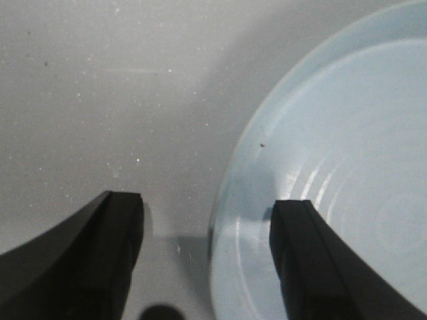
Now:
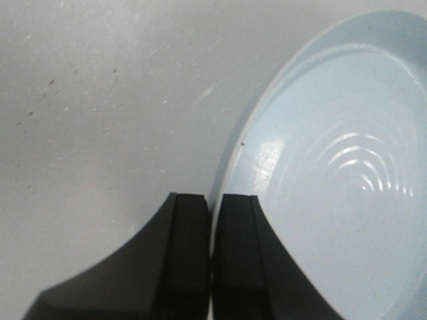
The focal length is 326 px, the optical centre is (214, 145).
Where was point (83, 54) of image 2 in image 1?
out of view
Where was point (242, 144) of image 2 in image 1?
moved
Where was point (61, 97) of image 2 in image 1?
out of view
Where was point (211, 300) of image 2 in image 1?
on the gripper
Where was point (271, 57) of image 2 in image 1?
out of view
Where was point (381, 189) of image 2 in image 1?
out of view
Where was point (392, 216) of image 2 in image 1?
out of view
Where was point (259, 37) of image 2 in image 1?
out of view
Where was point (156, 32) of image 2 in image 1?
out of view
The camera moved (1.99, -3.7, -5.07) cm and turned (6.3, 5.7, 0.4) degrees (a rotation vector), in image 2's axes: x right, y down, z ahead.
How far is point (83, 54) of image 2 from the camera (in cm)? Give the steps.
Match in image 1: out of view, so can't triangulate
Depth by eye ≈ 16.4 cm
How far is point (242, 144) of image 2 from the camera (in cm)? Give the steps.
Match in image 1: it moved, so can't triangulate
Depth by eye ≈ 14.4 cm
